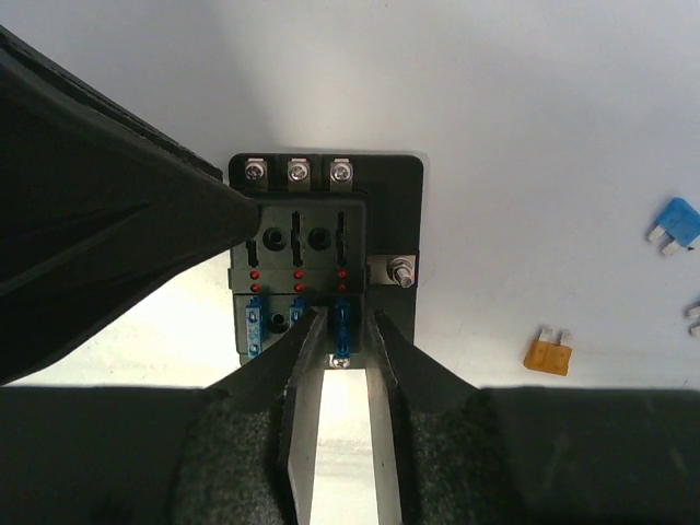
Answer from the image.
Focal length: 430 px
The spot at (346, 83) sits 6.0 in from the camera.
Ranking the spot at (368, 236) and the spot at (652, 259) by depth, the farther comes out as the spot at (652, 259).
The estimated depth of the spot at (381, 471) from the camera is 4.3 in.
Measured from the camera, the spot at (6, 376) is 3.5 in away.
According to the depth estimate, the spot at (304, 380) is 3.8 in from the camera.
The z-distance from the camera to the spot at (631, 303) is 7.2 in.
